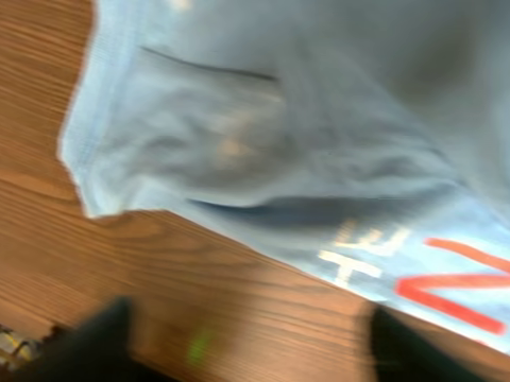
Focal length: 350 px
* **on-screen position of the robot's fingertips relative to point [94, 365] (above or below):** above
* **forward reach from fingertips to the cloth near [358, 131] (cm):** 8.3
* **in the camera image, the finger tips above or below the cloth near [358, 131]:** below
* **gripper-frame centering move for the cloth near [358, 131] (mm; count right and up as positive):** [49, 28]
